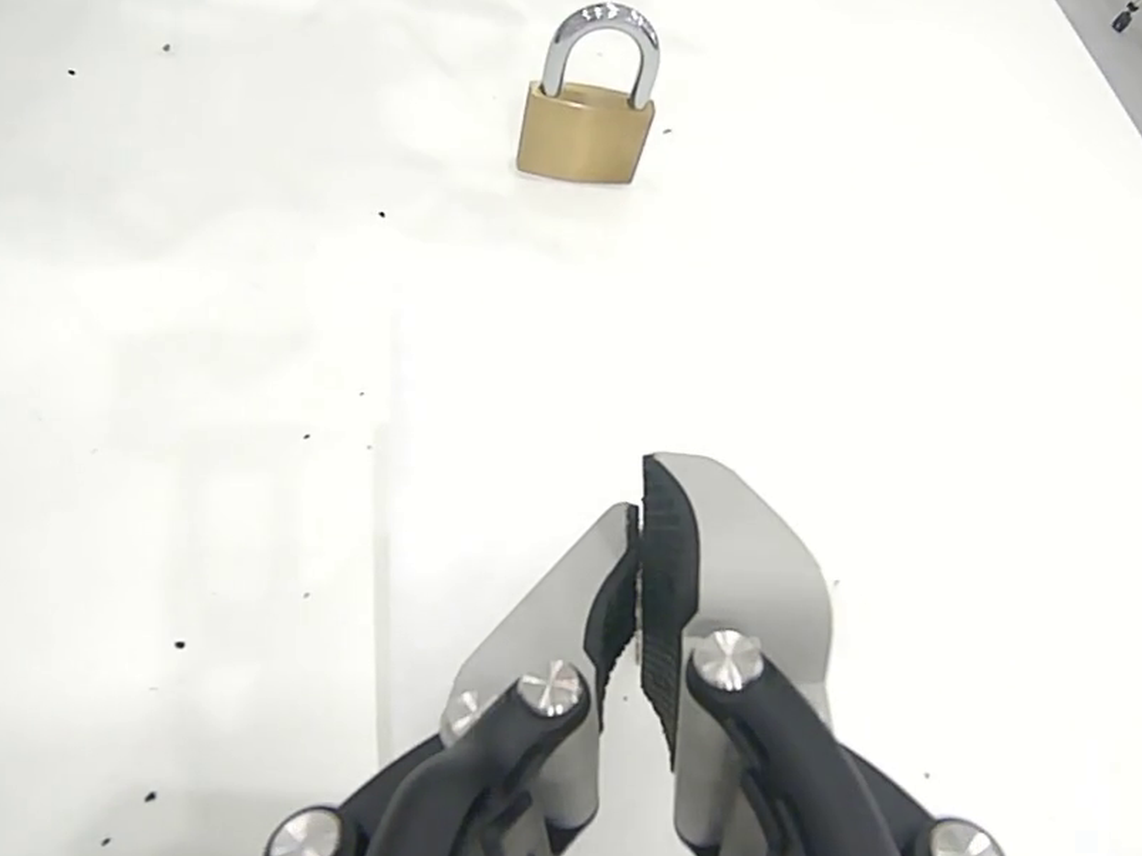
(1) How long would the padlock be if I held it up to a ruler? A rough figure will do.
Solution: It measures roughly 2 inches.
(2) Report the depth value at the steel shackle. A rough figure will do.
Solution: 8 inches, roughly.
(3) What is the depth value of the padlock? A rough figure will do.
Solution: Somewhere near 9 inches.
